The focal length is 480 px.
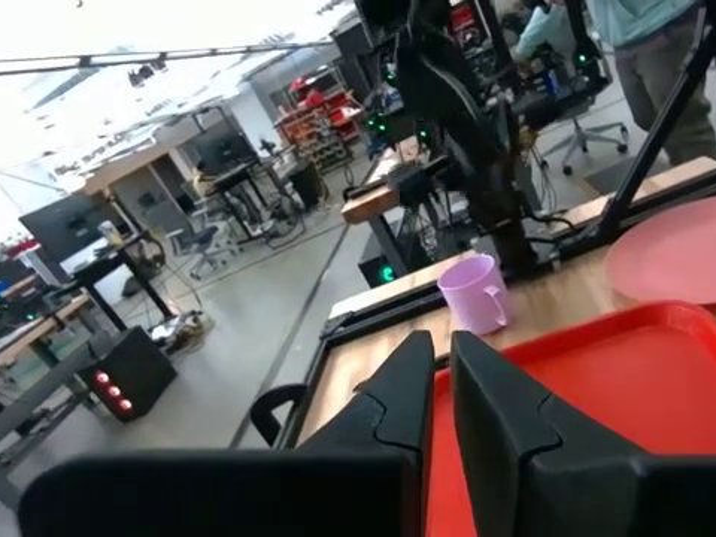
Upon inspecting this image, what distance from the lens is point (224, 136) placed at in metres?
5.729

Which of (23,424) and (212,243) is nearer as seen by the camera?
(23,424)

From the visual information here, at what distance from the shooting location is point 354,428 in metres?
0.064

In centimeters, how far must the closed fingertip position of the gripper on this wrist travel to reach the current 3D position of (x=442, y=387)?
52.3

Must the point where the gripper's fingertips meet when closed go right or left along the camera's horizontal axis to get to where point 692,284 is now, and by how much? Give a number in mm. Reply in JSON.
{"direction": "right", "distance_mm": 381}

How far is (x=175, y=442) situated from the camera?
2.832 meters

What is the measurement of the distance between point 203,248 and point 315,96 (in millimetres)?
2217

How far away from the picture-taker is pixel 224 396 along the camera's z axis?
10.006ft

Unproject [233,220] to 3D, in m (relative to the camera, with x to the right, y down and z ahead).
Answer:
(-1.487, -0.585, 5.994)

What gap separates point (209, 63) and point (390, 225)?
4.435 metres

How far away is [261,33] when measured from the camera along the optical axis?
545.9 centimetres

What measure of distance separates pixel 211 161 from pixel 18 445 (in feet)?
11.420

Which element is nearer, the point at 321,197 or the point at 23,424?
the point at 23,424

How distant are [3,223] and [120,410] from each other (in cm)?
239.8

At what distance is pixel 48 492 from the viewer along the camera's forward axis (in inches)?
1.46

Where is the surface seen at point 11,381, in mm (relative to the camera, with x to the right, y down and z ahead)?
(-2328, 761, 3450)

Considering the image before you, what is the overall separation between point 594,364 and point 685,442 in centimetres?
13.9

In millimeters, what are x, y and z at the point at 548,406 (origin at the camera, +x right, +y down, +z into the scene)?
(28, 20, 68)

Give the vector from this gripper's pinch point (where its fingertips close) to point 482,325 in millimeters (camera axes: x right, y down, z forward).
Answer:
(158, 62, 570)

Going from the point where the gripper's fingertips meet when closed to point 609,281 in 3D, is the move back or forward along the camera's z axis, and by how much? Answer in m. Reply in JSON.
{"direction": "forward", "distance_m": 0.499}

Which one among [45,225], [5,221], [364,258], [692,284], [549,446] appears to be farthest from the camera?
[5,221]

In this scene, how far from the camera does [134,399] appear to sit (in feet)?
11.083

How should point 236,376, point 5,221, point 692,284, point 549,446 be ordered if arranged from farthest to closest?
point 5,221 → point 236,376 → point 692,284 → point 549,446

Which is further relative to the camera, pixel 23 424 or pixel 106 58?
pixel 106 58

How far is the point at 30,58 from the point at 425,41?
5417 millimetres

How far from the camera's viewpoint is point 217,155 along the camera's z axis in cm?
574.9

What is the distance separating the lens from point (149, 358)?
359.8 centimetres
